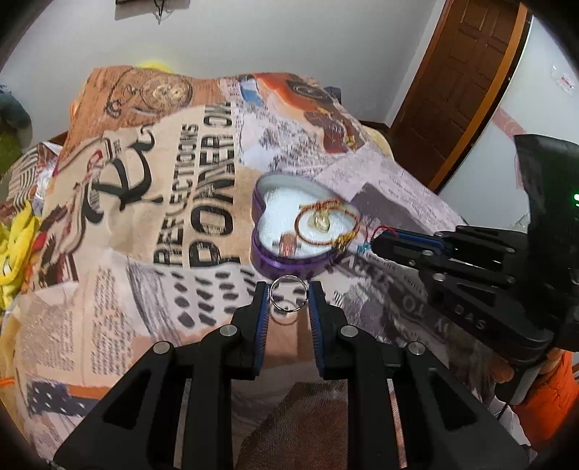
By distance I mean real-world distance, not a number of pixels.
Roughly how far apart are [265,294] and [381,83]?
211.4 centimetres

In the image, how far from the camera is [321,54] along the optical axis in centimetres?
114.0

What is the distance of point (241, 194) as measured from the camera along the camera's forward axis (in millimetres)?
211

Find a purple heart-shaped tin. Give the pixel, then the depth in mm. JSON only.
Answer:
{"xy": [289, 262], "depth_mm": 153}

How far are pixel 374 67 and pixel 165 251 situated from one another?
1.978m

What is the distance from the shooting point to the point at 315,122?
1.442 feet

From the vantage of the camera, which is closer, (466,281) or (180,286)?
(466,281)

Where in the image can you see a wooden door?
(459, 82)

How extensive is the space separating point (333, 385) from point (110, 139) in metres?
0.463

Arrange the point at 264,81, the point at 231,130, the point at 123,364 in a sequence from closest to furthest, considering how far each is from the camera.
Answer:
the point at 123,364 → the point at 231,130 → the point at 264,81

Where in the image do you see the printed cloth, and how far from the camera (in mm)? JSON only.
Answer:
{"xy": [163, 202], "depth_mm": 184}

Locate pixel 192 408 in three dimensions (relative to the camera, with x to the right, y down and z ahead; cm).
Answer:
(-2.6, 4.7, 4.1)

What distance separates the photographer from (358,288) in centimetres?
17.6

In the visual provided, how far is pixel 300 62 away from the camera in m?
1.153

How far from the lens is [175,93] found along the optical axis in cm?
38.2

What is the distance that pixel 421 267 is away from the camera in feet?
0.400

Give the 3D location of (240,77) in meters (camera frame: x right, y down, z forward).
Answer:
(-0.175, -0.544, 0.622)

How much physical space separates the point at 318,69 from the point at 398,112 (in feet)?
3.270

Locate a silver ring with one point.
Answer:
[288, 293]

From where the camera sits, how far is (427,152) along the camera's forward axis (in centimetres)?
159.4

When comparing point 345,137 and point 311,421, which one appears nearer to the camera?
point 311,421

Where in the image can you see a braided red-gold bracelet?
(327,225)
